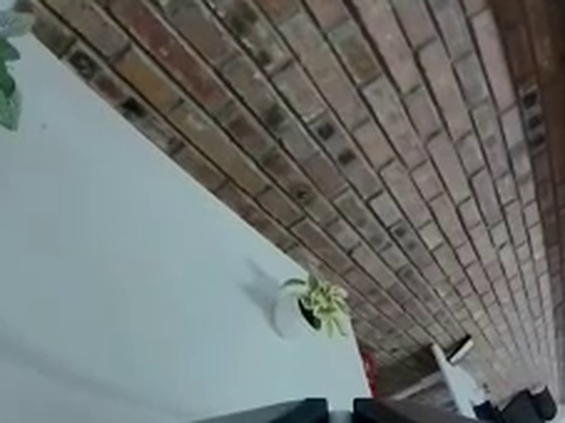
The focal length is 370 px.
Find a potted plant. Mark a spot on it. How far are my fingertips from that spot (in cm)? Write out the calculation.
Where the fingertips would meet: pixel (363, 390), depth ≈ 11.0 cm
Potted plant: pixel (312, 304), depth ≈ 41.4 cm
Forward = object depth - fingertip depth = 41.4 - 11.0 = 30.4 cm
Right of the fingertips ≈ -3.6 cm
Down from the fingertips ≈ 4.5 cm
Straight-line distance = √(forward² + right² + down²) = √(30.4² + (-3.6)² + 4.5²) = 30.9 cm
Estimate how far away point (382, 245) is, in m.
0.959
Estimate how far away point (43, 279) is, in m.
0.209
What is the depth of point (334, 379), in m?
0.510
